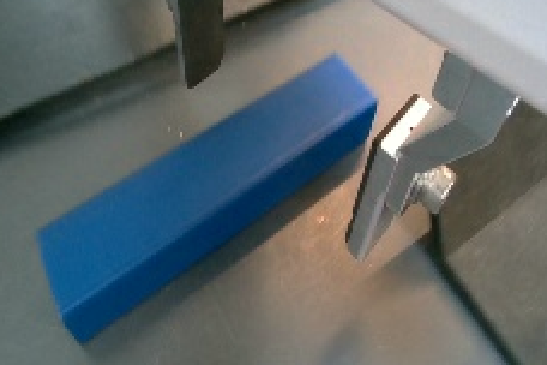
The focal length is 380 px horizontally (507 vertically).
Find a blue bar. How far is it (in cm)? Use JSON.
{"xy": [109, 255], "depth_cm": 13.5}
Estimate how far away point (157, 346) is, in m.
0.14
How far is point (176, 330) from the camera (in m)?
0.14
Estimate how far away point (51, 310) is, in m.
0.15
